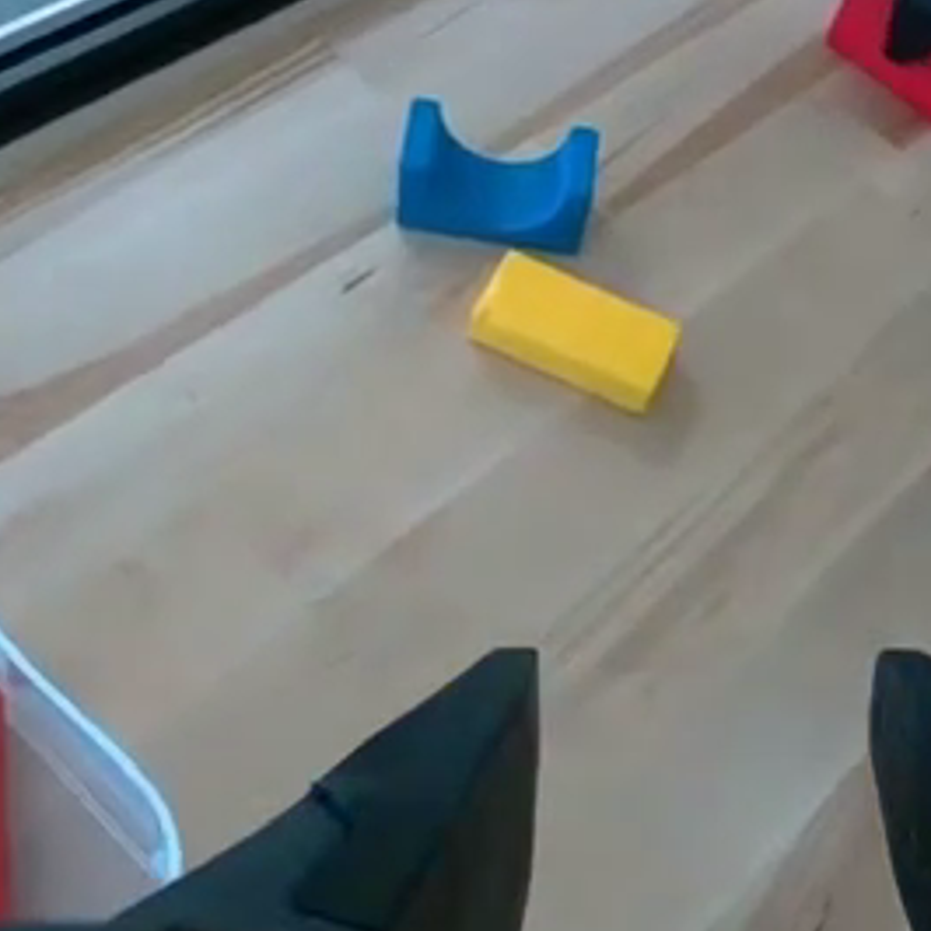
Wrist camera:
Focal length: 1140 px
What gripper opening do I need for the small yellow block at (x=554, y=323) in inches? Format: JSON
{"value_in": 1.2}
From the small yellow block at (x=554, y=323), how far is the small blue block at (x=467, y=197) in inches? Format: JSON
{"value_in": 2.2}
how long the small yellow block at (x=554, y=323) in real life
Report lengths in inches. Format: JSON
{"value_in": 2.4}
